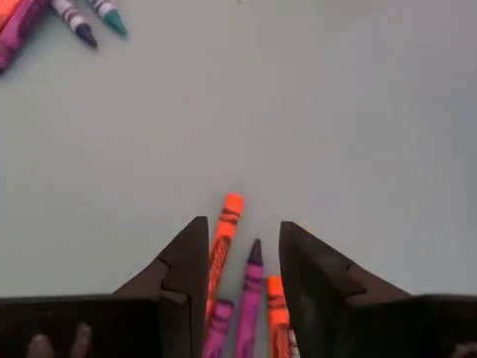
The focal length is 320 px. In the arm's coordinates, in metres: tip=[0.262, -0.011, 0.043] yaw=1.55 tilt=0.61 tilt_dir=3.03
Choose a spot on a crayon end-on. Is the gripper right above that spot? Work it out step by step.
Crayon end-on: pixel (83, 30)
Where the gripper would land: (231, 244)
Offset right in the picture ≈ -0.079 m
Offset up in the picture ≈ 0.111 m
Picture right, in the arm's axes = (cos(yaw), sin(yaw)) = (cos(1.55), sin(1.55)) = (0.021, 1.000)
Picture up, in the arm's axes = (-sin(yaw), cos(yaw)) = (-1.000, 0.021)
Move = offset right · picture right + offset up · picture up = -0.079 · (0.021, 1.000) + 0.111 · (-1.000, 0.021) = (-0.113, -0.077) m
New position = tip + move = (0.262, -0.011) + (-0.113, -0.077) = (0.149, -0.088) m
Length of the move = √((-0.113)² + (-0.077)²) = 0.137 m
Lined up (within 0.02 m)? 0.137 ≥ 0.02, so no
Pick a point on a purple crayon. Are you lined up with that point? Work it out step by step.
Purple crayon: pixel (253, 276)
Where the gripper would land: (231, 244)
Offset right in the picture ≈ 0.011 m
Offset up in the picture ≈ -0.015 m
Picture right, in the arm's axes = (cos(yaw), sin(yaw)) = (cos(1.55), sin(1.55)) = (0.021, 1.000)
Picture up, in the arm's axes = (-sin(yaw), cos(yaw)) = (-1.000, 0.021)
Move = offset right · picture right + offset up · picture up = 0.011 · (0.021, 1.000) + (-0.015) · (-1.000, 0.021) = (0.015, 0.011) m
New position = tip + move = (0.262, -0.011) + (0.015, 0.011) = (0.277, 0.000) m
Length of the move = √(0.015² + 0.011²) = 0.019 m
Lined up (within 0.02 m)? 0.019 < 0.02, so yes
